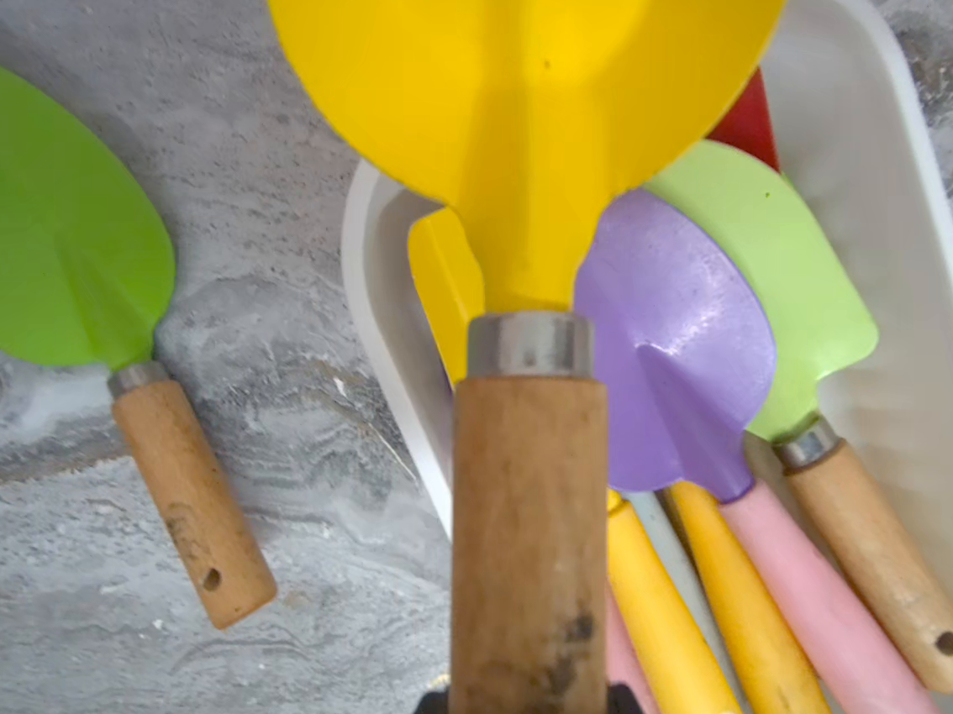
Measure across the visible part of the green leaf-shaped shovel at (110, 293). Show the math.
Physical size: about 6.1 cm
Edges: (27, 360), (171, 245)
Apparent size = sqrt((171 - 27)^2 + (360 - 245)^2) = 184 px
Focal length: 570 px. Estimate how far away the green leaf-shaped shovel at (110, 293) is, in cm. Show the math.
Depth = focal length * physical size / apparent size = 570 * 6.1 / 184 = 18.9 cm
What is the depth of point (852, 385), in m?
0.21
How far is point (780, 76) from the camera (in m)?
0.17
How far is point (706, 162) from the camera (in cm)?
16.6
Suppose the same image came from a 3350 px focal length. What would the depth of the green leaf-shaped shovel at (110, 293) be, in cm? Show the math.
Depth = focal length * physical size / apparent size = 3350 * 6.1 / 184 = 111.1 cm
